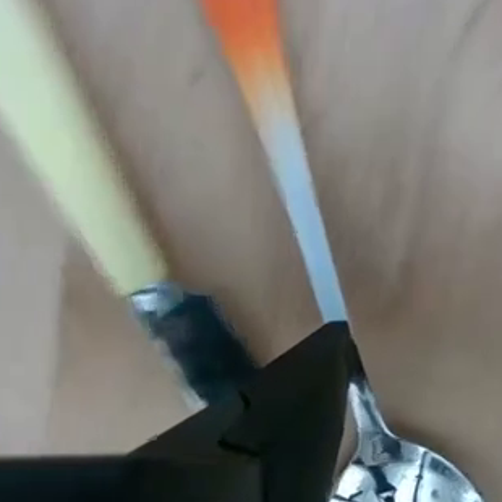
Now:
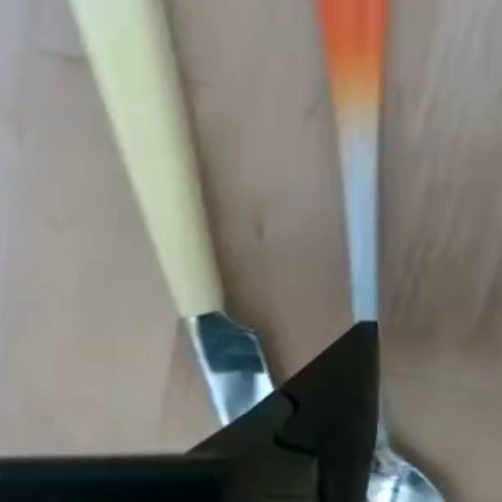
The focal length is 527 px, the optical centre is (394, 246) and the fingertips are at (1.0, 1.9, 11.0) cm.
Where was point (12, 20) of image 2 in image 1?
out of view
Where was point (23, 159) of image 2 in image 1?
out of view
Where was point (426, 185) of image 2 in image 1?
[330, 148]
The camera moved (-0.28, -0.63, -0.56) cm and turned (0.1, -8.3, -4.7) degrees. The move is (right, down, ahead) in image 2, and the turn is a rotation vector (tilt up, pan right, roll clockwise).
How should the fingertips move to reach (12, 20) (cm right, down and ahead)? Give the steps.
Same point in image 1: out of view, so can't triangulate
Depth ≈ 12.1 cm
Right of the camera ≈ -8.9 cm
Down from the camera ≈ -5.3 cm
From the fingertips = (right, down, depth) − fingertips = (-8.9, -5.3, 12.1) − (1.0, 1.9, 11.0) = (-9.9, -7.2, 1.1) cm
Would the fingertips close on that exact spot? no
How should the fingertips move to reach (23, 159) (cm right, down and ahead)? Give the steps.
Same point in image 1: out of view, so can't triangulate
Depth ≈ 12.4 cm
Right of the camera ≈ -8.9 cm
Down from the camera ≈ -2.1 cm
From the fingertips = (right, down, depth) − fingertips = (-8.9, -2.1, 12.4) − (1.0, 1.9, 11.0) = (-9.9, -4.0, 1.4) cm
Would the fingertips close on that exact spot? no
